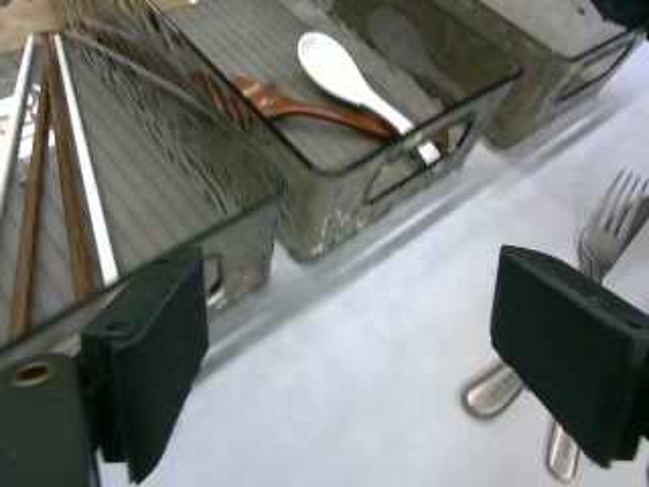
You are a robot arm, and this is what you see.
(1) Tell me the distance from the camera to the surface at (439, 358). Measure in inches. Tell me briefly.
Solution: Around 9.0 in.
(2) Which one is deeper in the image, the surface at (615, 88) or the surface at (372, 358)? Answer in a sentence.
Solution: The surface at (615, 88), it's more distant.
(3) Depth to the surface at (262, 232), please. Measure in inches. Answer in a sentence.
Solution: I'd estimate 7.3 in.
